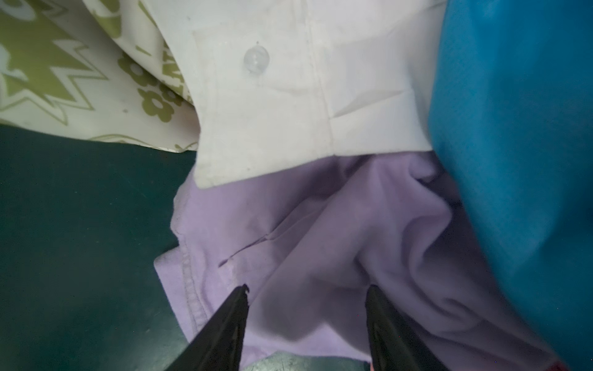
the cream garment @ <64, 64> camera depth (cm)	7.5
distance from pixel <376, 199> to the bright blue garment @ <513, 128> (cm)	5.2
pixel of the white shirt	<289, 96>
lens-to-pixel <391, 135> distance (cm)	8.9
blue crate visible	false
